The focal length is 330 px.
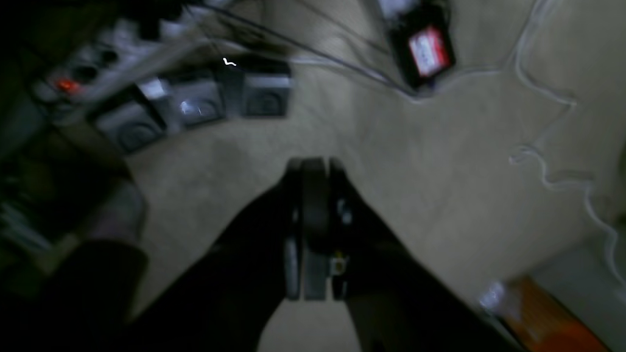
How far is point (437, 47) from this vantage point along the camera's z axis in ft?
2.046

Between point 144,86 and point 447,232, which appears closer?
point 144,86

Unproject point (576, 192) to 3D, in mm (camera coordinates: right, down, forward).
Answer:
(928, 57, 1159)

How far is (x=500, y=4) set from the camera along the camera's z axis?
2.395 feet

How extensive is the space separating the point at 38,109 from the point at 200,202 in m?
0.373

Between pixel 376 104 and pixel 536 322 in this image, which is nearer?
pixel 376 104

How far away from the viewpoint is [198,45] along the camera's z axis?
595 millimetres

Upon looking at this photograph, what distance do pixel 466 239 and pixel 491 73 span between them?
59.1 cm

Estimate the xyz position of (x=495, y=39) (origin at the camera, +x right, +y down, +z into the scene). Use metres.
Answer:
(0.421, -0.316, 0.770)

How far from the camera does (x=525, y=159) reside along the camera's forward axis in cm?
100.8

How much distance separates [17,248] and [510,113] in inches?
47.95

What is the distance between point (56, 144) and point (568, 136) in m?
1.305

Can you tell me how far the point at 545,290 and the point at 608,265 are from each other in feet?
0.880

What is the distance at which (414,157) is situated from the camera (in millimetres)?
896

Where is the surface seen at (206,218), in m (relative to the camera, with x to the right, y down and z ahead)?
(-0.270, 0.109, 0.834)

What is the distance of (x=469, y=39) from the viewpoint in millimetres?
756

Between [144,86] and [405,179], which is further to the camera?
[405,179]

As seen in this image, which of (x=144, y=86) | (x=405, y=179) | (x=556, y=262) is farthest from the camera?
(x=556, y=262)

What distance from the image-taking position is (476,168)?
979mm

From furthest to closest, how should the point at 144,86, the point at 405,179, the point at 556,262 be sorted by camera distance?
the point at 556,262 → the point at 405,179 → the point at 144,86

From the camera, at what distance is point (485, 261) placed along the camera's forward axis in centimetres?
126.3

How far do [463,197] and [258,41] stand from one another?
30.34 inches

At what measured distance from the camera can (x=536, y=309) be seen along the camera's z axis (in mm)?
1184
